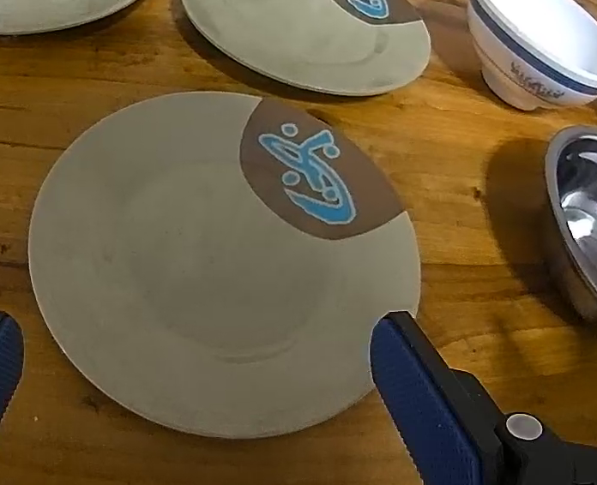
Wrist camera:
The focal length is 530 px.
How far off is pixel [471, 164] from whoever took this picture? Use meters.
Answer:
0.274 m
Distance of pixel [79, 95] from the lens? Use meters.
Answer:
0.226 m
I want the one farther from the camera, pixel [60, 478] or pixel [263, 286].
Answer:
pixel [263, 286]
